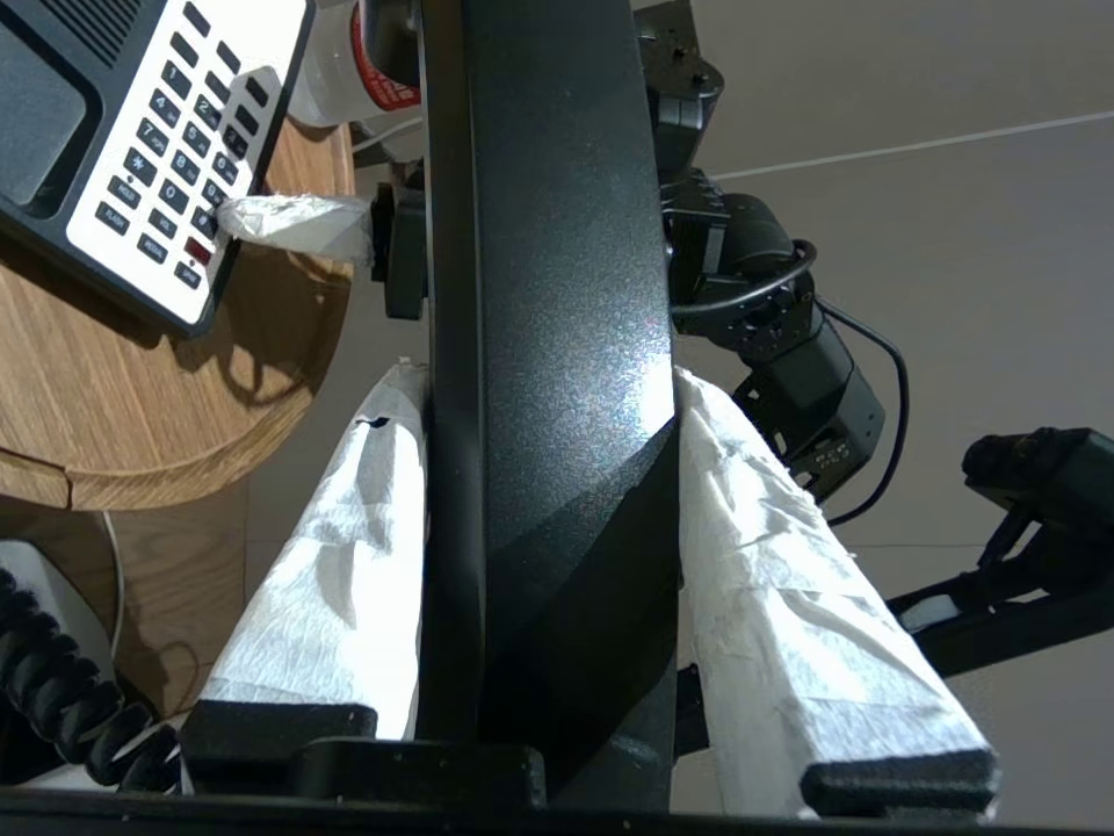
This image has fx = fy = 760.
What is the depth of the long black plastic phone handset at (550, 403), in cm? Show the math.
Actual size ≈ 3.2 cm
Edge pixels: (432, 403), (674, 405)
Size in pixels = sqrt((674 - 432)^2 + (405 - 403)^2) = 242 px
Depth = focal length * actual size / size in pixels = 760 * 3.2 / 242 = 10.0 cm
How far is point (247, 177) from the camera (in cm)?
38.0
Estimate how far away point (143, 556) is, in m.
1.153
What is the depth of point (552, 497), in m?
0.097
